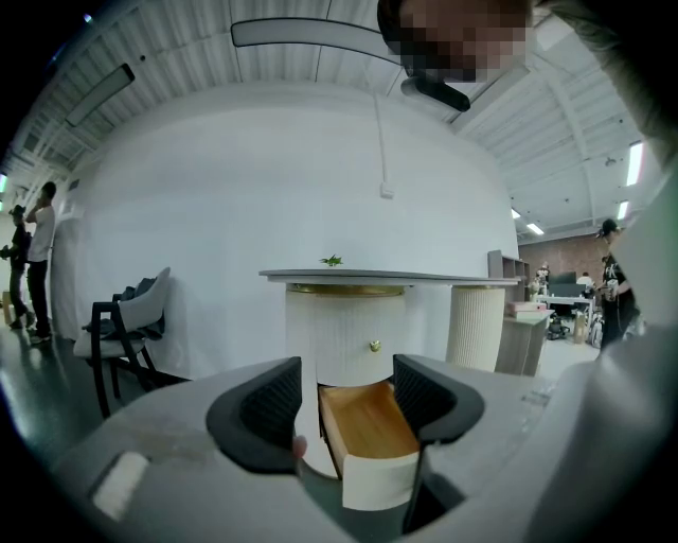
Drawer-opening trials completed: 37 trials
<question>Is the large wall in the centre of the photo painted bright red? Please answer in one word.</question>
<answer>No</answer>
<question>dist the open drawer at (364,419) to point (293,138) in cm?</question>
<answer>146.7</answer>
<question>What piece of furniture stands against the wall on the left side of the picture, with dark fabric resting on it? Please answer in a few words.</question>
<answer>A chair with armrests</answer>
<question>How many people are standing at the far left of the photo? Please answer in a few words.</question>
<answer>Two people</answer>
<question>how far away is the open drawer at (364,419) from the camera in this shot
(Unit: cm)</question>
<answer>38.1</answer>
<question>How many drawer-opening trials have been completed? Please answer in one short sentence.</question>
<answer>A total of 37 trials have been completed.</answer>
